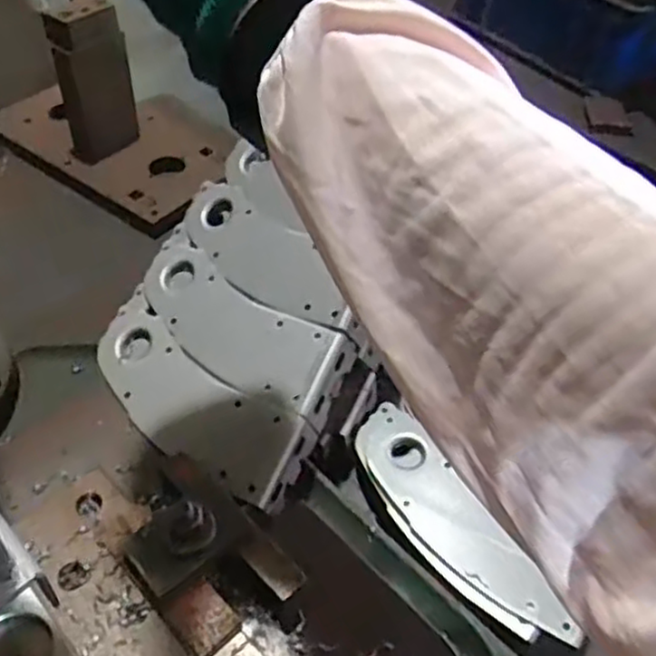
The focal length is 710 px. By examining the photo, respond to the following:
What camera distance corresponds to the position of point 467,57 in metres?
0.23

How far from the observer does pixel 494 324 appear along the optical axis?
20.2 centimetres

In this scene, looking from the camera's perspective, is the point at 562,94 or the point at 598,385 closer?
the point at 598,385

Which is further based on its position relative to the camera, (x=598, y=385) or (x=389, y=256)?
(x=389, y=256)

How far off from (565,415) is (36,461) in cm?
37.0

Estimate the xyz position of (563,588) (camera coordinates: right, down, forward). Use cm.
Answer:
(6.9, 7.6, 21.5)

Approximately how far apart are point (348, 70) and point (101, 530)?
297mm

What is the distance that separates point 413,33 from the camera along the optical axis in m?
0.23

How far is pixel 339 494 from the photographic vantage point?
19.14 inches

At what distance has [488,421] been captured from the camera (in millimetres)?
215

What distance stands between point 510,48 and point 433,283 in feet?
2.99

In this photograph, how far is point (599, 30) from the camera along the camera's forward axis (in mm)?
881

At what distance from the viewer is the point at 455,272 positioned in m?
0.21

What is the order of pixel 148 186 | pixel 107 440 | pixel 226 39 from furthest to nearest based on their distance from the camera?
pixel 148 186 > pixel 107 440 > pixel 226 39

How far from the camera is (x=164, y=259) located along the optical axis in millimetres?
545

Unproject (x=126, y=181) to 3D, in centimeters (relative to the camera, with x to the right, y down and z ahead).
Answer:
(-20.9, -15.2, 72.9)

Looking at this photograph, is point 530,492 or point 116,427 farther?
point 116,427

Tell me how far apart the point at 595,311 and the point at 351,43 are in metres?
0.11

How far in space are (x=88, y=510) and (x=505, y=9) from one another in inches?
35.16

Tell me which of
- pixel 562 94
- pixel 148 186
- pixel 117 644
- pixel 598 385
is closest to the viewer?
pixel 598 385

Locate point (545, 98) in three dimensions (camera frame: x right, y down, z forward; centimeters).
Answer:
(31.1, -32.9, 102.1)

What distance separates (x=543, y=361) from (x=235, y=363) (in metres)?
0.31

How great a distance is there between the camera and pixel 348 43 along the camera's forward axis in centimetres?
21.9
